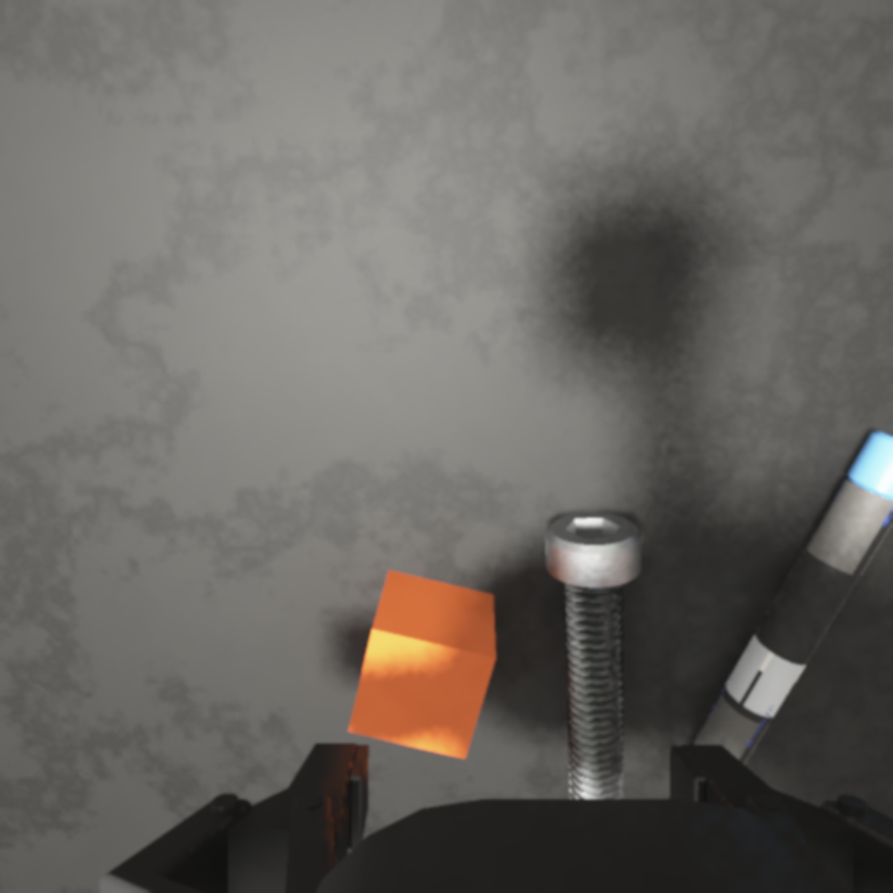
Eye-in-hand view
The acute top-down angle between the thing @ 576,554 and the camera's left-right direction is 86 deg.
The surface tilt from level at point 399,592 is 90 deg.
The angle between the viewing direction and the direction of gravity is 17 deg.
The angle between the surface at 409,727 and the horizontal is 0 deg.
